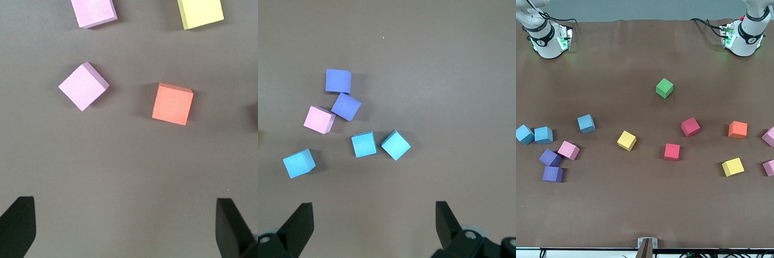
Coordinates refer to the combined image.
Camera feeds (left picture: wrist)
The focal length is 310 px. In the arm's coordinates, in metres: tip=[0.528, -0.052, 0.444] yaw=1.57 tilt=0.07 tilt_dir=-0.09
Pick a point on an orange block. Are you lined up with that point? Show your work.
Orange block: at (173, 103)
Spot straight below the gripper: (140, 94)
Gap right in the image: about 0.059 m
Gap up in the image: about -0.008 m
Image right, in the arm's axes = (cos(yaw), sin(yaw)) = (cos(1.57), sin(1.57)) = (0.001, 1.000)
Image up, in the arm's axes = (-sin(yaw), cos(yaw)) = (-1.000, 0.001)
Move = gap right * image right + gap up * image up = 0.059 * (0.001, 1.000) + (-0.008) * (-1.000, 0.001) = (0.008, 0.059) m
Target = tip + move = (0.528, -0.052) + (0.008, 0.059) = (0.536, 0.007) m
Distance to move = sqrt(0.008^2 + 0.059^2) = 0.060 m
Lined up (within 0.02 m)? 0.060 >= 0.02, so no
